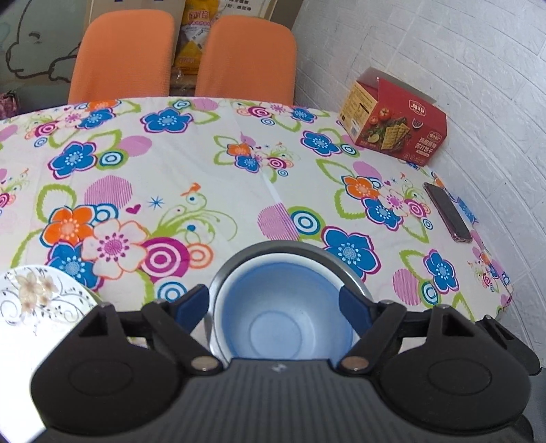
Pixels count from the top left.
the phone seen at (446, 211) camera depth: 0.438 m.
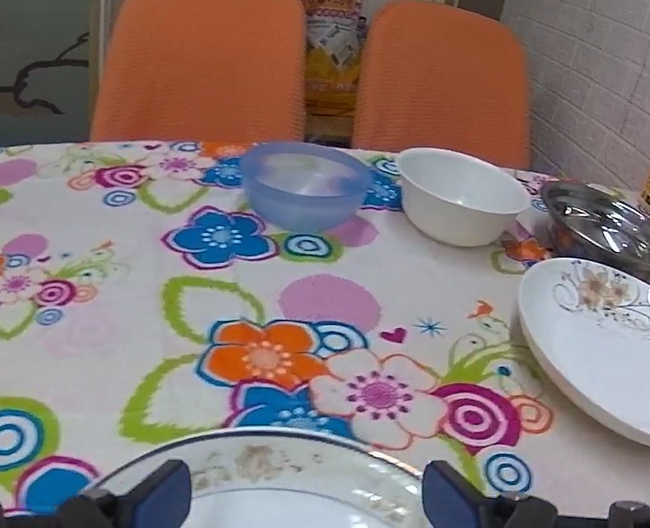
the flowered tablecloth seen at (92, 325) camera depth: 0.278 m.
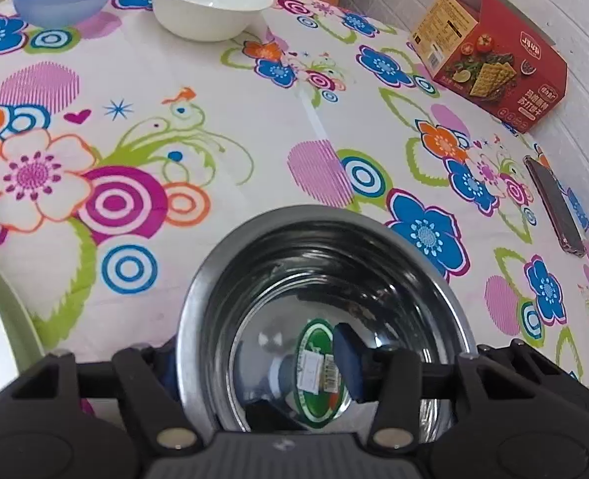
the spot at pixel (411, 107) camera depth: 0.367 m.
